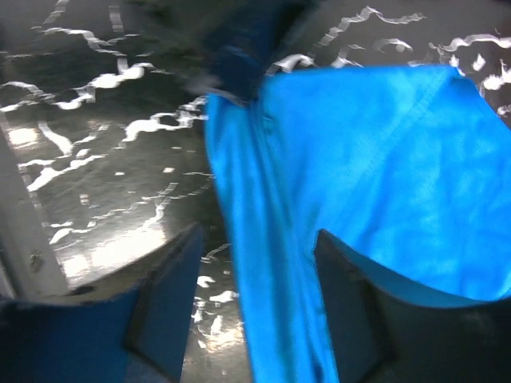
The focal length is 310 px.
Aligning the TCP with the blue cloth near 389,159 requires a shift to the right.
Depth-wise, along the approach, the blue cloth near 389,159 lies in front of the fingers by 8.4 centimetres.
